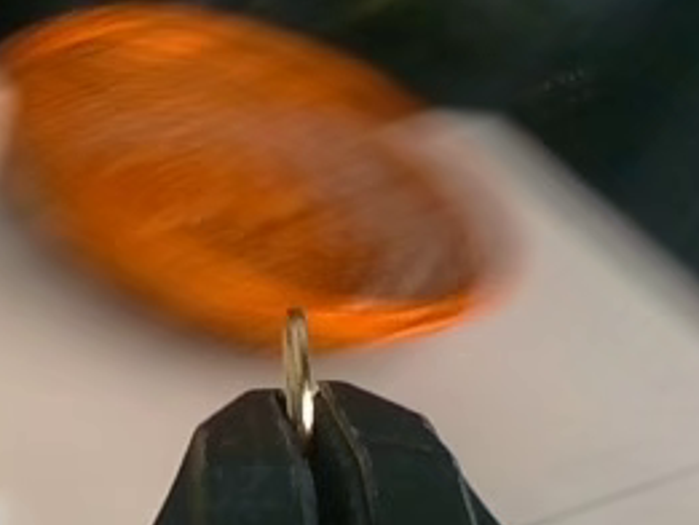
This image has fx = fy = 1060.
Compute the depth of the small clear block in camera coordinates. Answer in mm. Not visible.
What distance separates point (478, 515) from the camera? Answer in mm. 75
For the gold coin and point (336, 510), which is farther from the camera? gold coin
